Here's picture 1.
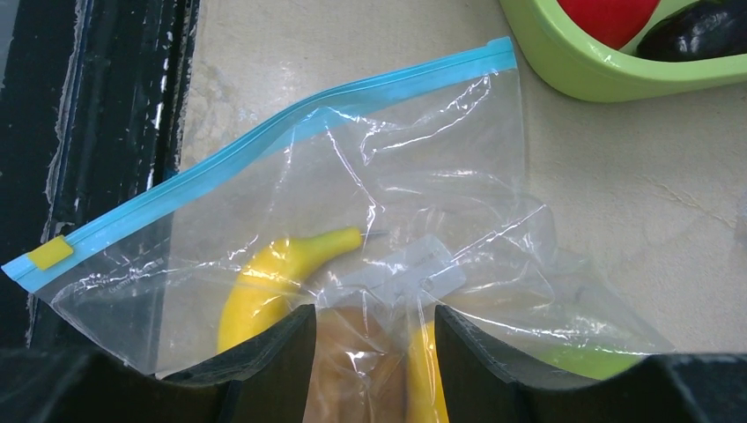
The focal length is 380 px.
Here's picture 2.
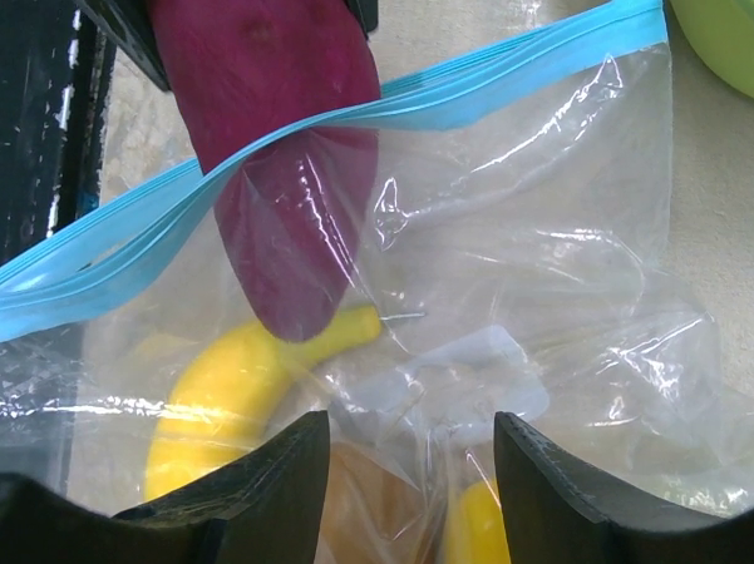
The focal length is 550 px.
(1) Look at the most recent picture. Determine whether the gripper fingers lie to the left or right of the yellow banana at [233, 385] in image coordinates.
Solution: right
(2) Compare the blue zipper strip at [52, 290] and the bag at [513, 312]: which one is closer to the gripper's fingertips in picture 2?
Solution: bag
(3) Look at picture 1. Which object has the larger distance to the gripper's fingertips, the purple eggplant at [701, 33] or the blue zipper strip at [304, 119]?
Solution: purple eggplant
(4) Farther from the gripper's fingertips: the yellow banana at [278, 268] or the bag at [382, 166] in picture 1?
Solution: bag
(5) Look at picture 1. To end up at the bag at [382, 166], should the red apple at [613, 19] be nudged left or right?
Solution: left
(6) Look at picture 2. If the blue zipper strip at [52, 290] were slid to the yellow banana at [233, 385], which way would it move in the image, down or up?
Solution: down
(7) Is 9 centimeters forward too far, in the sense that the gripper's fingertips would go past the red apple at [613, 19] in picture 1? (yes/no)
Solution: No.
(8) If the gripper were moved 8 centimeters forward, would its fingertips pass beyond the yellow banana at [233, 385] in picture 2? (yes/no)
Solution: Yes.
